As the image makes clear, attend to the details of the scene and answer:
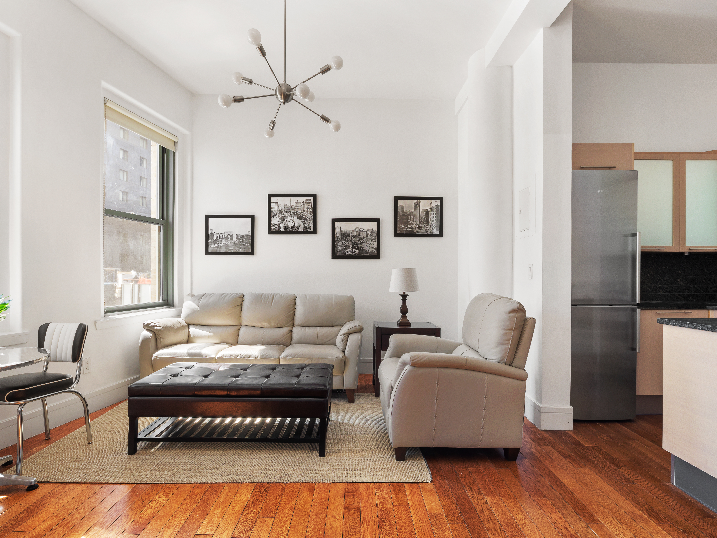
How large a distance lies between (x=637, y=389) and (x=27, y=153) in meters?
4.85

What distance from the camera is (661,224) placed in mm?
3538

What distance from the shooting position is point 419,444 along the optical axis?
92.6 inches

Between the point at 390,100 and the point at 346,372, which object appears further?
the point at 390,100

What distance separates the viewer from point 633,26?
10.4ft

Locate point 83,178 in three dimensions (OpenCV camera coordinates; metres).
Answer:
(-2.20, -0.73, 3.22)

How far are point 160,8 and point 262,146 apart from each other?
170 centimetres

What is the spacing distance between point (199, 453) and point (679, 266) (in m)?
4.26

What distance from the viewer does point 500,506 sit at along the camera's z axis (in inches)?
76.4

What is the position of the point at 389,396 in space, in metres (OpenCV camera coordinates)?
(0.19, 0.80, 2.55)

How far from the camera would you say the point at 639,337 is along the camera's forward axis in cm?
313

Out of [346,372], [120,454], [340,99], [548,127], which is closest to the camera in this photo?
[120,454]

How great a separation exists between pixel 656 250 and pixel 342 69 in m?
3.33

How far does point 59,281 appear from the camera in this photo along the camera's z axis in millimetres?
2978

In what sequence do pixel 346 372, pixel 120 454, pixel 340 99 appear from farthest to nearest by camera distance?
pixel 340 99
pixel 346 372
pixel 120 454

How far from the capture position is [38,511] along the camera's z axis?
187 cm

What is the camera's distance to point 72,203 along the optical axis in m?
3.11

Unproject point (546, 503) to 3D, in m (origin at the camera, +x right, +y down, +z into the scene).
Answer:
(0.91, 1.13, 1.97)

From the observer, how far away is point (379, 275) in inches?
184

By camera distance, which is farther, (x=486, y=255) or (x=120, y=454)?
(x=486, y=255)

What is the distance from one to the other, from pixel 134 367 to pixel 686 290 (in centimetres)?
515

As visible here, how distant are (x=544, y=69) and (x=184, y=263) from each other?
13.0ft

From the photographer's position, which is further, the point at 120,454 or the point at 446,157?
the point at 446,157
